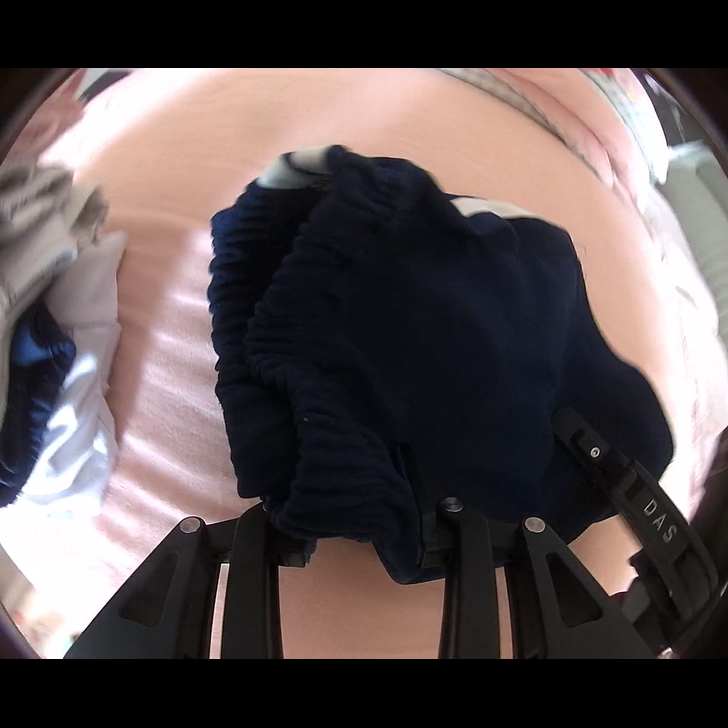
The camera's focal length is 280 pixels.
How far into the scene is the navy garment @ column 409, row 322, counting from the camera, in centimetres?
about 11.0 cm
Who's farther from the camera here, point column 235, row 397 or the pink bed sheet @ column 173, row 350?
the pink bed sheet @ column 173, row 350
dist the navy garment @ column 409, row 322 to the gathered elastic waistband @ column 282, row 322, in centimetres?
about 5.1 cm
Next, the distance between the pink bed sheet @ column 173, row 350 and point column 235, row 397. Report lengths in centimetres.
about 5.4 cm
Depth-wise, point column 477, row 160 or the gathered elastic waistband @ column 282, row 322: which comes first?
the gathered elastic waistband @ column 282, row 322
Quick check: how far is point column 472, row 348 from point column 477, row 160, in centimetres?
about 20.0 cm
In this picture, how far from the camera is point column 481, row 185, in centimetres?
about 16.8 cm
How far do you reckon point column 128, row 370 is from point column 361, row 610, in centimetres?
about 15.7 cm
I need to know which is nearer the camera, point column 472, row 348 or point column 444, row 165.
point column 472, row 348
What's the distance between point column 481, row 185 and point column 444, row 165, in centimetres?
about 3.4 cm
